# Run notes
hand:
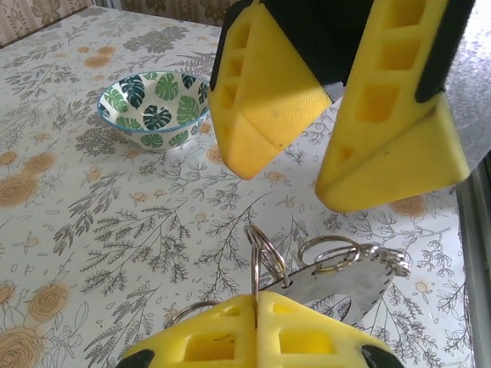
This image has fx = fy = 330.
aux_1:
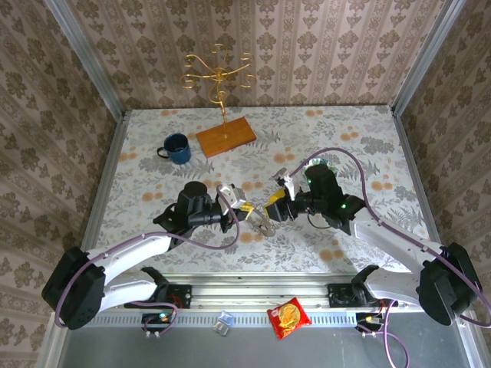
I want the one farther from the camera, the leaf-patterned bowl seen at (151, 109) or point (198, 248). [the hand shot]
the leaf-patterned bowl seen at (151, 109)
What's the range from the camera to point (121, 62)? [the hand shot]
53.4 centimeters
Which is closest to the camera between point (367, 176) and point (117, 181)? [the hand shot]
point (367, 176)
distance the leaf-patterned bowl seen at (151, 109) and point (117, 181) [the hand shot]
11.0 centimeters
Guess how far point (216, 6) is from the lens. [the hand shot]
67.9 centimeters
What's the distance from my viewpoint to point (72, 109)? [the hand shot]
43.9 centimeters
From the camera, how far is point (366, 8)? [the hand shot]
12.4 centimeters
